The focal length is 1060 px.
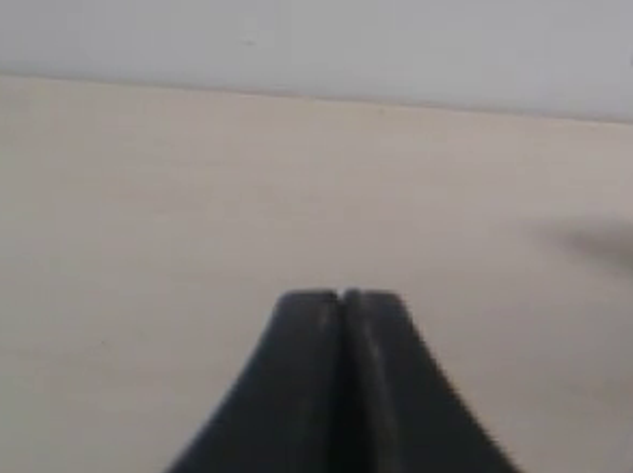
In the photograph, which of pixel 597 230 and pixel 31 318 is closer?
pixel 31 318

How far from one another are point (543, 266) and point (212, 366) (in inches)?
7.35

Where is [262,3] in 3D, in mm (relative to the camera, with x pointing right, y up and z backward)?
(-34, 146, -656)

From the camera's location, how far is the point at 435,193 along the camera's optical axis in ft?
1.98

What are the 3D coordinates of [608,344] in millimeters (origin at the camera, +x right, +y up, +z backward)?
(134, -49, -500)

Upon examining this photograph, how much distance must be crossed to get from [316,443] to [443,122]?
612 mm

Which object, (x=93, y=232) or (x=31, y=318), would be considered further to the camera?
(x=93, y=232)

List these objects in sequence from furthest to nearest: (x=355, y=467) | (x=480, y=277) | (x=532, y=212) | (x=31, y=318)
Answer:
(x=532, y=212), (x=480, y=277), (x=31, y=318), (x=355, y=467)

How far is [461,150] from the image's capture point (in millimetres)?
654

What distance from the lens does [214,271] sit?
524mm

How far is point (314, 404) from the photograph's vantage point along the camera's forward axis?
93mm

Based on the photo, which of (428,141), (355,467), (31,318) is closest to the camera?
(355,467)

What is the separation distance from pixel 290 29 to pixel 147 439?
12.61 inches

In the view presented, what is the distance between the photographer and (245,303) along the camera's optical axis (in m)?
0.50

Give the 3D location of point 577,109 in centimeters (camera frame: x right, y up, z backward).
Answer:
(17.4, 8.4, -69.9)

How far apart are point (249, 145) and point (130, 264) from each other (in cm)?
14.0

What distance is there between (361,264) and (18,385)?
0.17 m

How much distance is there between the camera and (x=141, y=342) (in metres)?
0.47

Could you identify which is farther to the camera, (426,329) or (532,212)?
(532,212)

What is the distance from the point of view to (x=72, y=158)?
0.61 meters

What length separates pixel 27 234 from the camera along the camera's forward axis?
537 mm

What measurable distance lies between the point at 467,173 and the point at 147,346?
9.42 inches

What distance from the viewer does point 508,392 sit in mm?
467
